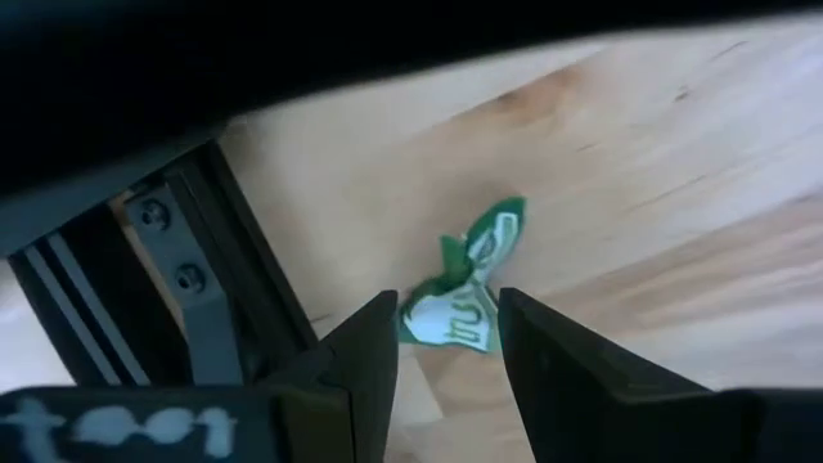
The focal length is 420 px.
How far should I advance the hand so its fingertips are level with the green-white sachet? (in metres) Digits only.
0.010
